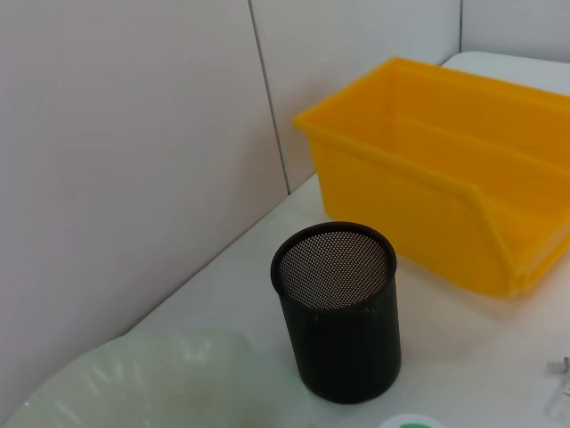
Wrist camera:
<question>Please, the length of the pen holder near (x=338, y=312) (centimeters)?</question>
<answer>12.7 cm.</answer>
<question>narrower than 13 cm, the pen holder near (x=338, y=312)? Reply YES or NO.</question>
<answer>YES.</answer>
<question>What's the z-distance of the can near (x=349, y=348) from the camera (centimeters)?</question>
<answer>34.9 cm.</answer>
